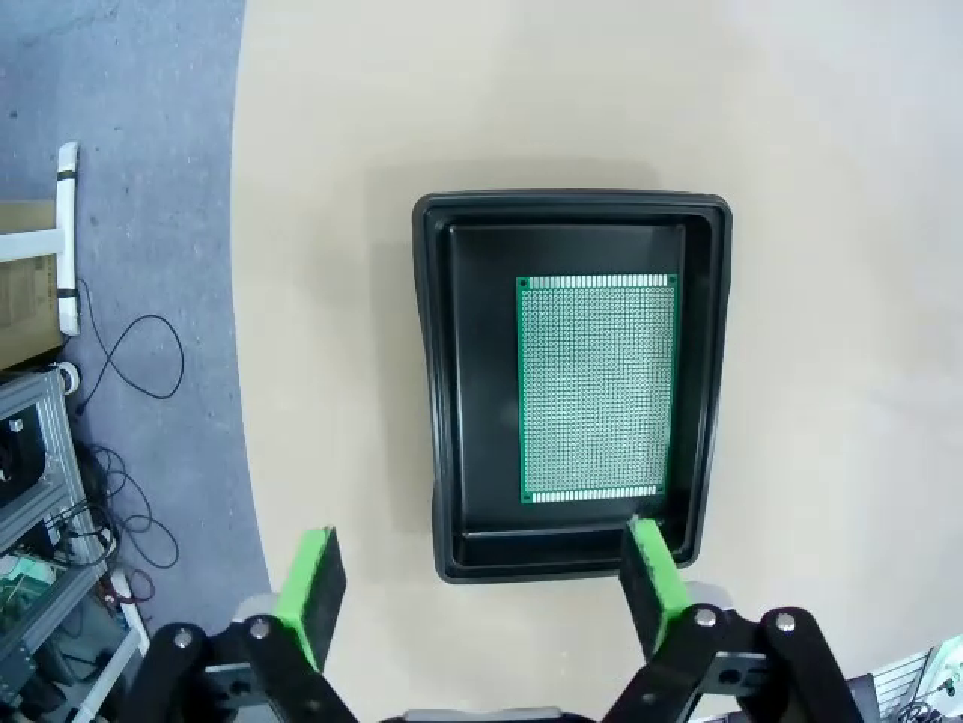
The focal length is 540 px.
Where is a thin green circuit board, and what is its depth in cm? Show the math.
Pixel: (596, 335)
Edges: (520, 390), (673, 386)
Size in the image = √((673 - 520)² + (390 - 386)²) = 153 px
Actual size ≈ 7.9 cm
Distance = focal length × actual size / size in the image = 540 × 7.9 / 153 = 27.9 cm
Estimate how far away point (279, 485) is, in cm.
27.9
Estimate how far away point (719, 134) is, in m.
0.233
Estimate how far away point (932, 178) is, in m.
0.236
